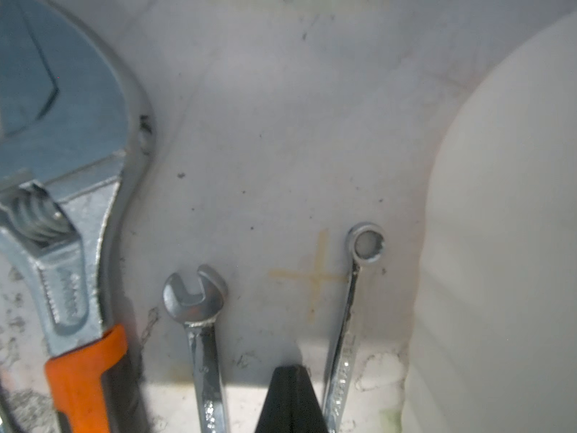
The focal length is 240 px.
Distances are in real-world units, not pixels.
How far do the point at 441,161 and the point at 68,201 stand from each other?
0.344ft

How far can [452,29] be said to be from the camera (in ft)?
0.226

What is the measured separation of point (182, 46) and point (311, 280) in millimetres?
74

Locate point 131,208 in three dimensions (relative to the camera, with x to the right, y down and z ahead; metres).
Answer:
(-0.048, -0.002, 0.075)

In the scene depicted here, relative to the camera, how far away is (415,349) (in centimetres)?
8.9

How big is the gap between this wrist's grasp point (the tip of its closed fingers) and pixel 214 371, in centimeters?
2.8

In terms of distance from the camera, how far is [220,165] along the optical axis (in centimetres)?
7.4

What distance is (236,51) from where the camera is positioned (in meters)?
0.068

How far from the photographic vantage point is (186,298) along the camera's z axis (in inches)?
3.18

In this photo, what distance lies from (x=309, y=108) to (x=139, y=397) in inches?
4.40

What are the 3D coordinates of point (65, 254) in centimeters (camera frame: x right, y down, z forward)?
(-6.2, 1.0, 6.7)

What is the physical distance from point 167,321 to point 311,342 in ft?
0.169

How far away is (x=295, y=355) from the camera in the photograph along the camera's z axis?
8.8 cm

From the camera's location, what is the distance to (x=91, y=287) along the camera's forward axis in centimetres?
7.1

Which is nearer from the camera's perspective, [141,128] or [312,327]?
[141,128]

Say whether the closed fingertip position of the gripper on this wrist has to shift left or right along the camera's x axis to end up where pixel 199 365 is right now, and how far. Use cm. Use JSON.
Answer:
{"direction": "left", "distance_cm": 3.3}

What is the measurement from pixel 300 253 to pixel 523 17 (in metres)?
0.087

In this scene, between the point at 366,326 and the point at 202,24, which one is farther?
the point at 366,326

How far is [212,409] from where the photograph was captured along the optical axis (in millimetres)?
90

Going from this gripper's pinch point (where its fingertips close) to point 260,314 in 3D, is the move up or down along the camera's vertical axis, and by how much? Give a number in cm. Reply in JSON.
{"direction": "up", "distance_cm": 2.4}

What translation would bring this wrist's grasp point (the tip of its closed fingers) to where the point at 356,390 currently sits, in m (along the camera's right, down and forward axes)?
(0.027, 0.009, 0.001)

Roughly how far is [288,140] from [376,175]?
2.9 cm

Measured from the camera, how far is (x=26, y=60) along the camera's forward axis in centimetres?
5.7

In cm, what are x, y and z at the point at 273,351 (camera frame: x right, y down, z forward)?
(-0.6, 4.7, 8.8)
